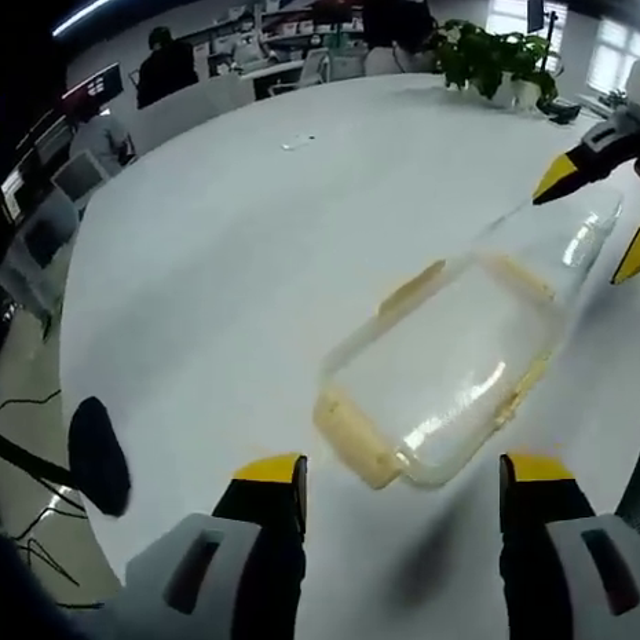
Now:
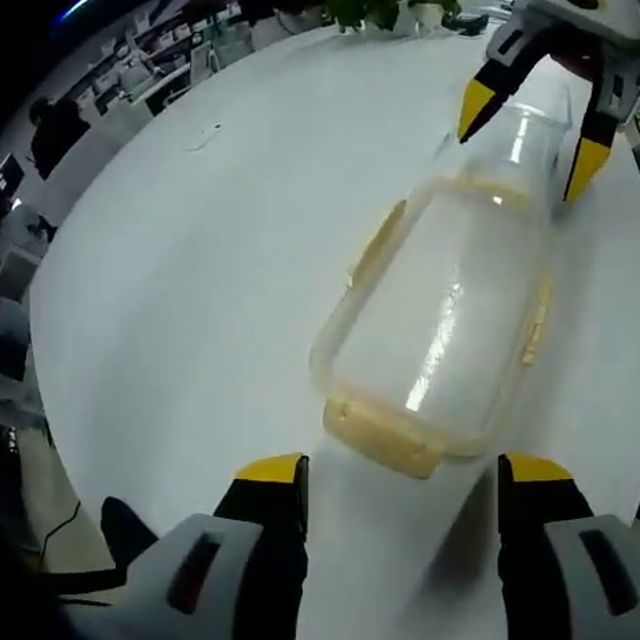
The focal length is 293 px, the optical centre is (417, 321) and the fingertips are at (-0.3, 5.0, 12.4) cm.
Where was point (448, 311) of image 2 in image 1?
[451, 363]
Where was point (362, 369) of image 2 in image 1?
[362, 384]
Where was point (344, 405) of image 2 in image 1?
[334, 403]
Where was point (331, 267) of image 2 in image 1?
[365, 296]
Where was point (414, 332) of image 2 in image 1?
[417, 370]
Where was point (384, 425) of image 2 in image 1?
[359, 430]
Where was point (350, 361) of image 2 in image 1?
[352, 377]
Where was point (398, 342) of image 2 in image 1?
[400, 373]
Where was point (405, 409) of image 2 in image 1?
[385, 427]
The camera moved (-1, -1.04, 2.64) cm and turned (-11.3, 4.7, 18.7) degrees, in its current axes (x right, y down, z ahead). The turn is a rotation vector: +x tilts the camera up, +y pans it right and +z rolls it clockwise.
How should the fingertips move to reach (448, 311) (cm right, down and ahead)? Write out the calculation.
In image 1: (451, 363)
Lens distortion: small
Without the rotation = (451, 363) rotated by (11.3, -4.7, -18.7) degrees = (429, 297)
Disparity in x = 429 - 448 = -19 px
Pixels from centre = 429 - 417 = 12 px
Depth = (focal length * move right - pixels from centre * move ahead) / disparity = (293 * (-1) - 12 * 2.64) / (-19) = (-293 - 31.68) / (-19) = -324.68 / (-19) = 17.1 cm
Right of the camera = (x - centre x) * depth / focal length = (448 - 417) * 17.1 / 293 = 1.8 cm
Down from the camera = (y - centre y) * depth / focal length = (311 - 321) * 17.1 / 293 = -0.6 cm
Offset = (right, down, depth) - fingertips = (1.8, -0.6, 17.1) - (-0.3, 5.0, 12.4) = (2.1, -5.6, 4.7) cm
Is that point where the fingertips would close? no
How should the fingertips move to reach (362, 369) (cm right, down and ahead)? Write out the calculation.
In image 1: (362, 384)
Lens distortion: small
Without the rotation = (362, 384) rotated by (11.3, -4.7, -18.7) degrees = (353, 345)
Disparity in y = 345 - 369 = -24 px
Pixels from centre = 345 - 321 = 24 px
Depth = (focal length * move down - pixels from centre * move ahead) / disparity = (293 * (-1.04) - 24 * 2.64) / (-24) = (-304.72 - 63.36) / (-24) = -368.08 / (-24) = 15.3 cm
Right of the camera = (x - centre x) * depth / focal length = (362 - 417) * 15.3 / 293 = -2.9 cm
Down from the camera = (y - centre y) * depth / focal length = (369 - 321) * 15.3 / 293 = 2.5 cm
Offset = (right, down, depth) - fingertips = (-2.9, 2.5, 15.3) - (-0.3, 5.0, 12.4) = (-2.6, -2.5, 2.9) cm
Is that point where the fingertips would close? no
